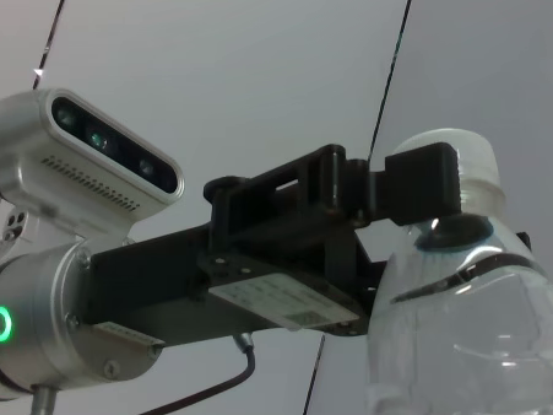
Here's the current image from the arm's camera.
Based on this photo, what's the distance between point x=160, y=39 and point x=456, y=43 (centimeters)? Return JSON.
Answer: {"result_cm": 33.8}
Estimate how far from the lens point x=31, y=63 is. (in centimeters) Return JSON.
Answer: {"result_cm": 79.4}
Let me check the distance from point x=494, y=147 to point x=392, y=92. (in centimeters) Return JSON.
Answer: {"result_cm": 23.8}
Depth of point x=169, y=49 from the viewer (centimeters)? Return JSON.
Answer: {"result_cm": 84.7}
